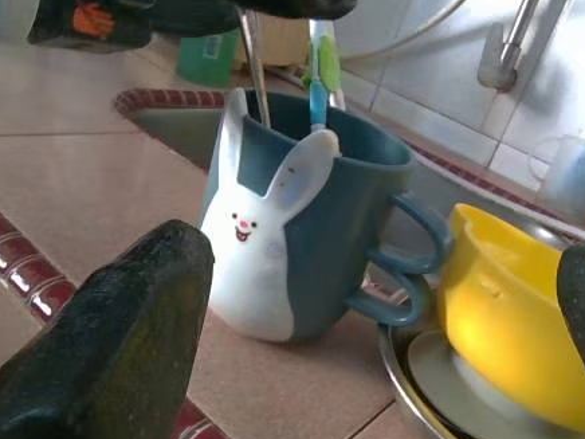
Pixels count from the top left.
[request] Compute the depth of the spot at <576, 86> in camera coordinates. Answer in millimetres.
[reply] Roughly 593 millimetres.
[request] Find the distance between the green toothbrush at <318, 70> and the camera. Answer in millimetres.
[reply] Roughly 256 millimetres.
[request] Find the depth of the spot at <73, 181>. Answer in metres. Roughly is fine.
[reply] Roughly 0.33 metres.
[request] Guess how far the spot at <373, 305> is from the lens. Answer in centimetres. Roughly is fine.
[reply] Roughly 23 centimetres.
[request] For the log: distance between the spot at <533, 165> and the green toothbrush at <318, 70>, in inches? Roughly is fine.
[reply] Roughly 19 inches.
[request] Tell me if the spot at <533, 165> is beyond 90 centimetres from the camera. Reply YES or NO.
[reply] NO.
